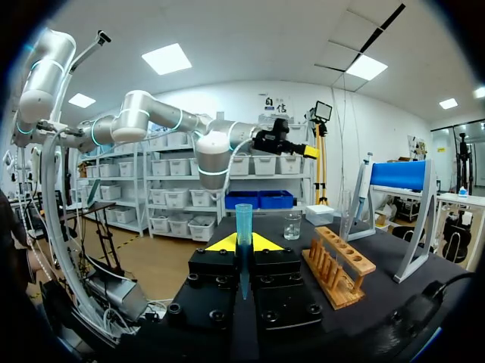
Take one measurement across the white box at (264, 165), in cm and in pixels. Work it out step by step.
Real size ≈ 24.5 cm
Opposite edges: (255, 165), (275, 165)
Apparent size = 275 - 255 = 20 px
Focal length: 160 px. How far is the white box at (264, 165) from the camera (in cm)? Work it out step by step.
Depth = focal length × real size / apparent size = 160 × 24.5 / 20 = 196.0 cm
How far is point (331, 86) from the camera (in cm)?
240.8
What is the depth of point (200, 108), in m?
2.54
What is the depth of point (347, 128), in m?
2.43
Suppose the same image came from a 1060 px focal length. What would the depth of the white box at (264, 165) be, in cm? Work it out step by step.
Depth = focal length × real size / apparent size = 1060 × 24.5 / 20 = 1298.5 cm
